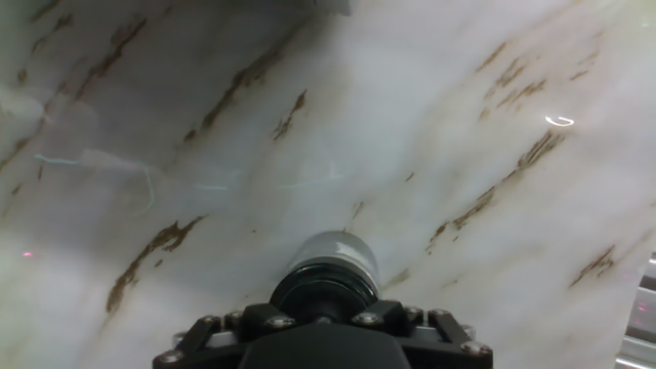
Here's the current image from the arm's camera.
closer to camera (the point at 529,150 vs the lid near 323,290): lid near 323,290
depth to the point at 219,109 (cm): 36
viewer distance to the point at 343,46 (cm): 35
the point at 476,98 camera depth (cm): 34
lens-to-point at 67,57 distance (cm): 36
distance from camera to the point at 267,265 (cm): 36
